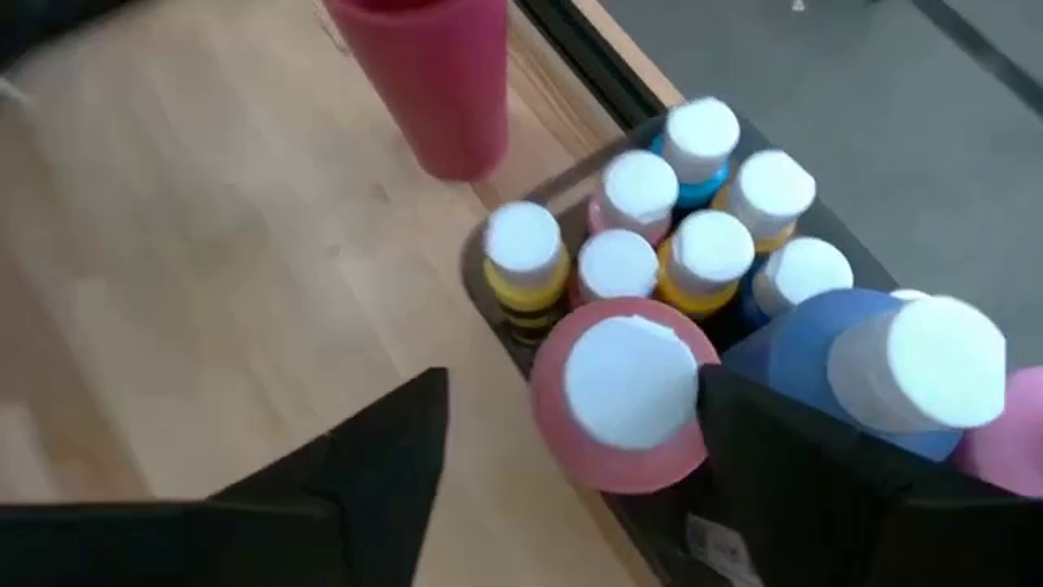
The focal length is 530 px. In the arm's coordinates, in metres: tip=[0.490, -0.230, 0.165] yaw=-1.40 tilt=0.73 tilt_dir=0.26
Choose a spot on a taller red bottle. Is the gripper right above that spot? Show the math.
Taller red bottle: at (628, 392)
Going straight down, the gripper lands at: (583, 386)
Gap right in the image ≈ 0.009 m
Gap up in the image ≈ -0.002 m
Image right, in the arm's axes = (cos(yaw), sin(yaw)) = (cos(-1.40), sin(-1.40)) = (0.170, -0.985)
Image up, in the arm's axes = (-sin(yaw), cos(yaw)) = (0.985, 0.170)
Move = gap right × image right + gap up × image up = 0.009 × (0.170, -0.985) + (-0.002) × (0.985, 0.170) = (0.000, -0.009) m
Goal = tip + move = (0.490, -0.230) + (0.000, -0.009) = (0.490, -0.239) m
Distance to move = √(0.000² + (-0.009)²) = 0.009 m
Lined up (within 0.02 m)? 0.009 < 0.02, so yes
